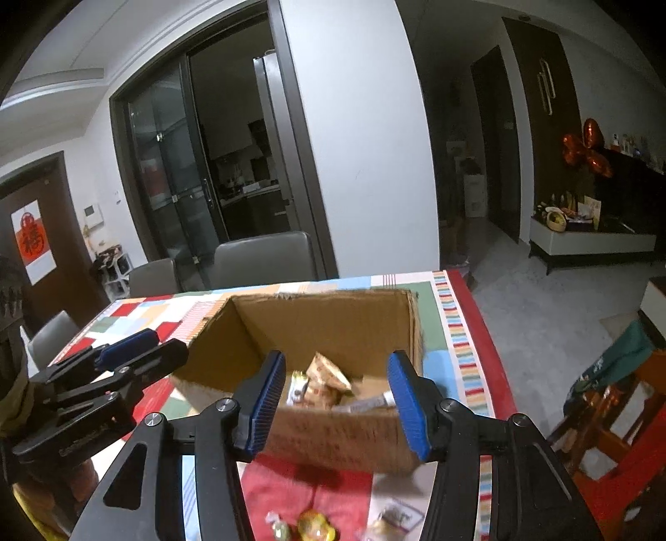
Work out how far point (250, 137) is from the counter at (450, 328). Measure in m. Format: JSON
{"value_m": 3.718}
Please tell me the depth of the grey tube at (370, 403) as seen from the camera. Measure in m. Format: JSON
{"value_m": 0.282}
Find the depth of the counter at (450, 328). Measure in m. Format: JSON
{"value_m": 0.408}
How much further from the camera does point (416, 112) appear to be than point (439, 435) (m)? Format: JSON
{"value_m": 0.924}
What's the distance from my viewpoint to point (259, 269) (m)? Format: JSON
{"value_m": 0.752}
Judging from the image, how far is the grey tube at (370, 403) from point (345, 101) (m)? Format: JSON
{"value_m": 1.274}
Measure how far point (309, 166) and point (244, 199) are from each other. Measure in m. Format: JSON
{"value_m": 2.510}
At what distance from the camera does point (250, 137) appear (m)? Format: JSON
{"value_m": 3.058}
